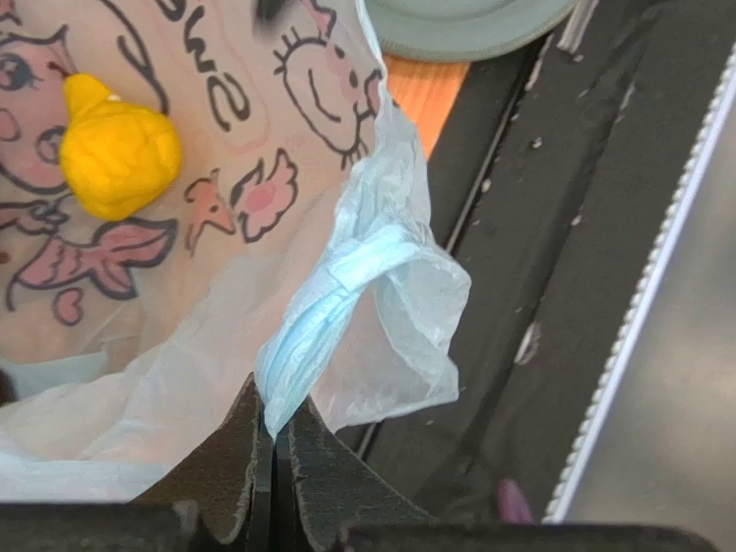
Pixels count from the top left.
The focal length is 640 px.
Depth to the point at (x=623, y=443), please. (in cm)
Approx. 42.0 cm.
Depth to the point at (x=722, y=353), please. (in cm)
Approx. 44.0 cm.
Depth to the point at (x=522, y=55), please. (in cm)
Approx. 43.7 cm.
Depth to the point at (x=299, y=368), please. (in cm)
Approx. 11.4 cm.
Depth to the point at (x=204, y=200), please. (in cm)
Approx. 36.8 cm.
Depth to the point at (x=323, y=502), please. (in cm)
Approx. 7.9 cm.
